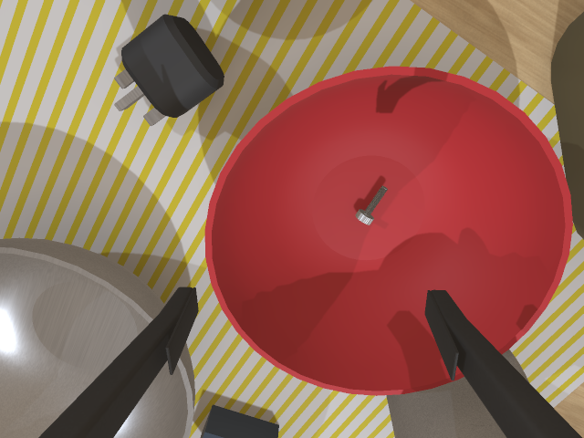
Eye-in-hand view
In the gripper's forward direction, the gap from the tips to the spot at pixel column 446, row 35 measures 0.096 metres.
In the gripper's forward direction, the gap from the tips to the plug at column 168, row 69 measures 0.060 metres.
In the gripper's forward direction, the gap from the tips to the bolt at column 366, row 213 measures 0.084 metres.
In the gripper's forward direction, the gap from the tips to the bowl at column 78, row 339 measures 0.090 metres.
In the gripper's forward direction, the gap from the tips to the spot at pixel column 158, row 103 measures 0.060 metres.
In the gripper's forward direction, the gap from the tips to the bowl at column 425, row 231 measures 0.089 metres.
